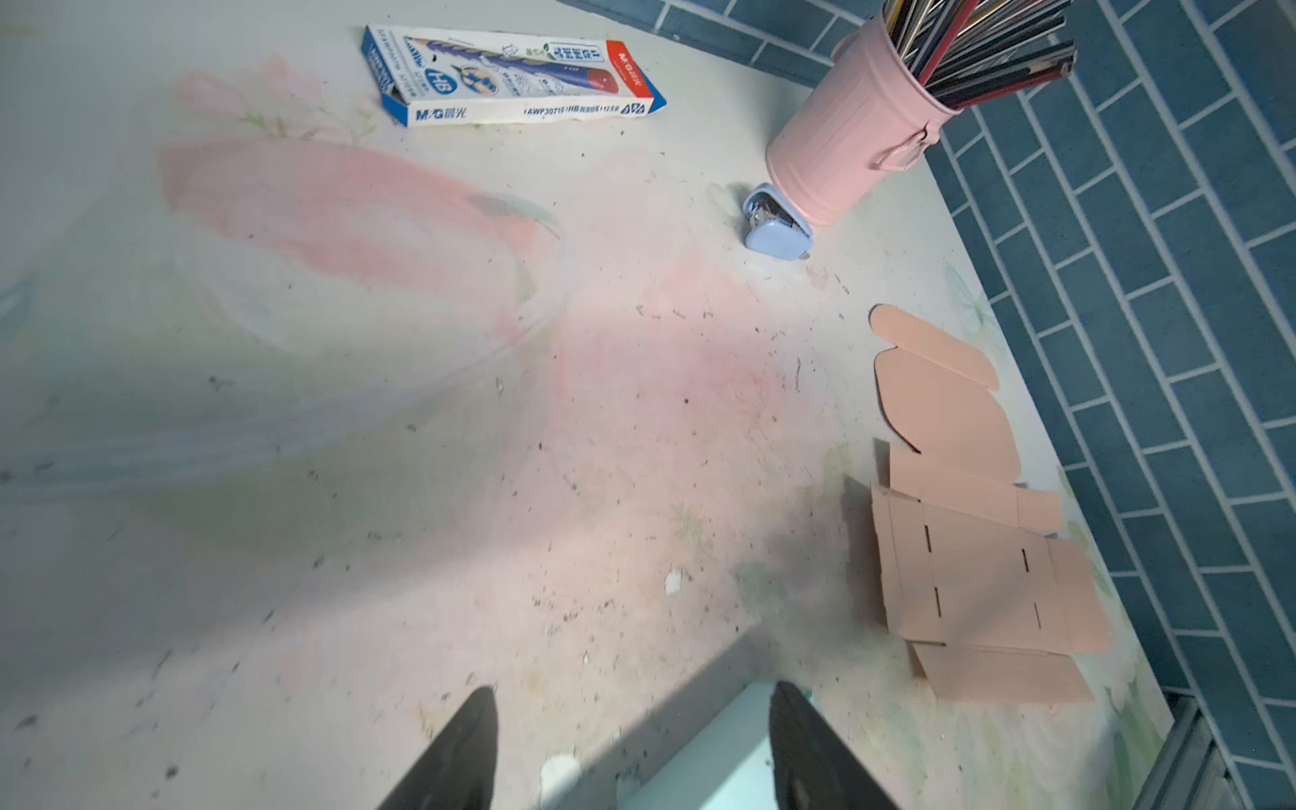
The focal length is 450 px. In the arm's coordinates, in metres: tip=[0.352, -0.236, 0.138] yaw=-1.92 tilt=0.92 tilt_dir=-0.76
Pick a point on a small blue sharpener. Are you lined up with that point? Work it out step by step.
Small blue sharpener: pixel (780, 234)
Spot straight below the gripper: (488, 662)
Offset right in the image ≈ 0.189 m
Offset up in the image ≈ 0.281 m
Image right, in the arm's axes = (cos(yaw), sin(yaw)) = (cos(-1.92), sin(-1.92)) = (-0.342, -0.940)
Image up, in the arm's axes = (-sin(yaw), cos(yaw)) = (0.940, -0.342)
Move = offset right × image right + offset up × image up = 0.189 × (-0.342, -0.940) + 0.281 × (0.940, -0.342) = (0.200, -0.274) m
Goal = tip + move = (0.352, -0.236) + (0.200, -0.274) = (0.552, -0.510) m
Distance to move = √(0.200² + (-0.274)²) = 0.339 m
Lined up (within 0.02 m)? 0.339 ≥ 0.02, so no
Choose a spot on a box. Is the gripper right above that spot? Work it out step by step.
Box: pixel (452, 77)
Spot straight below the gripper: (488, 662)
Offset right in the image ≈ -0.054 m
Offset up in the image ≈ 0.292 m
Image right, in the arm's axes = (cos(yaw), sin(yaw)) = (cos(-1.92), sin(-1.92)) = (-0.342, -0.940)
Image up, in the arm's axes = (-sin(yaw), cos(yaw)) = (0.940, -0.342)
Move = offset right × image right + offset up × image up = -0.054 × (-0.342, -0.940) + 0.292 × (0.940, -0.342) = (0.293, -0.049) m
Goal = tip + move = (0.352, -0.236) + (0.293, -0.049) = (0.645, -0.285) m
Distance to move = √(0.293² + (-0.049)²) = 0.297 m
Lined up (within 0.02 m)? 0.297 ≥ 0.02, so no
